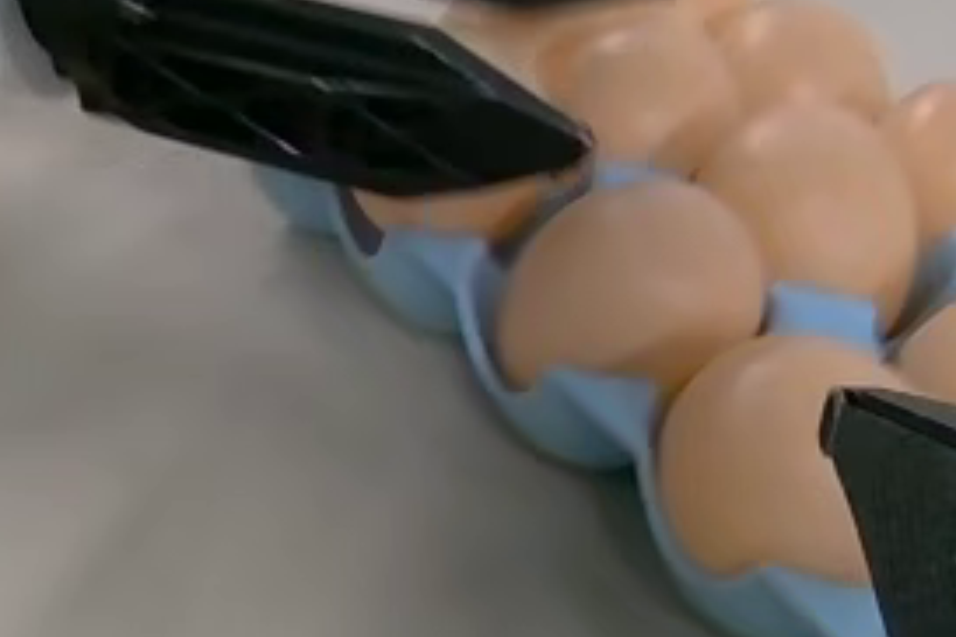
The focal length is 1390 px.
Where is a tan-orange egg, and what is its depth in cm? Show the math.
Pixel: (642, 281)
Edge pixels: (510, 281), (766, 287)
Apparent size = sqrt((766 - 510)^2 + (287 - 281)^2) = 256 px
Actual size ≈ 4.3 cm
Distance = focal length * actual size / apparent size = 1390 * 4.3 / 256 = 23.3 cm
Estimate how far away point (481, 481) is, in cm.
25.3
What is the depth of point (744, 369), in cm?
20.3
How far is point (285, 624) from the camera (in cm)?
22.1
